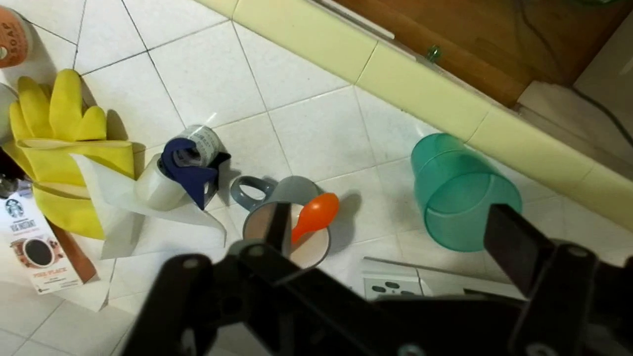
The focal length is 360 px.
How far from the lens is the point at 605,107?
1.075 metres

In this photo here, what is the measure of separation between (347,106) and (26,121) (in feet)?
1.231

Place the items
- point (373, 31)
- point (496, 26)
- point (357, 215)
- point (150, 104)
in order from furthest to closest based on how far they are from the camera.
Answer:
point (496, 26) → point (357, 215) → point (150, 104) → point (373, 31)

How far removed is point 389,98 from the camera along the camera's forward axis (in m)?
0.425

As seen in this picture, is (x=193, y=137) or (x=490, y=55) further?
(x=490, y=55)

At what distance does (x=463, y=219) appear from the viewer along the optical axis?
39.1 centimetres

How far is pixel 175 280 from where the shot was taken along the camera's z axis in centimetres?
10.0

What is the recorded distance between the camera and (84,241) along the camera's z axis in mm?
546

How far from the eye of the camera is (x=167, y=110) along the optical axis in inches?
17.77

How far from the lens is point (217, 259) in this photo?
1.803ft

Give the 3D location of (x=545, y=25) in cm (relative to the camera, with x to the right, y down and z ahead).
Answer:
(74.8, -50.9, 119.9)

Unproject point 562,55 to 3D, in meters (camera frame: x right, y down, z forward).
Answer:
(0.825, -0.421, 1.234)

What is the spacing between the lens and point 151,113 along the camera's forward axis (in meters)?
0.455

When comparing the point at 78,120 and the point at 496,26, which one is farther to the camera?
the point at 496,26

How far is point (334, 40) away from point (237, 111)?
0.474 feet

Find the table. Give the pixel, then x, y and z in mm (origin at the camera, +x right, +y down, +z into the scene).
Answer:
(321, 138), at (3, -51, 455)

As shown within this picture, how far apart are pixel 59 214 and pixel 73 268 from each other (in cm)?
10.3

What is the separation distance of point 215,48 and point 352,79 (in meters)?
0.162
